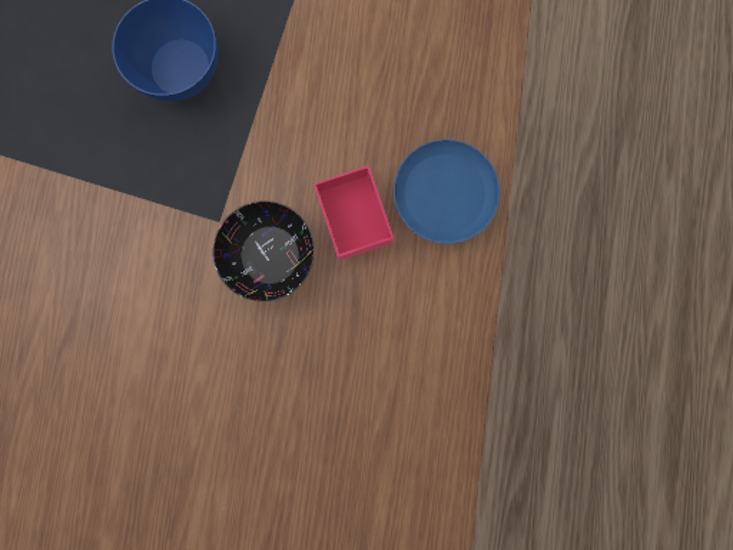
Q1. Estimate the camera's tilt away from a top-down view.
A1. About 5 degrees

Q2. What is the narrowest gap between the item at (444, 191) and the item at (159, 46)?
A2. About 9.4 in

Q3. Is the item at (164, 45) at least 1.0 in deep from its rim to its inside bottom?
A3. Yes

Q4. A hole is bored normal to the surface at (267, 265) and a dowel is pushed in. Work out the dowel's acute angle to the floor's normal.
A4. About 0 degrees

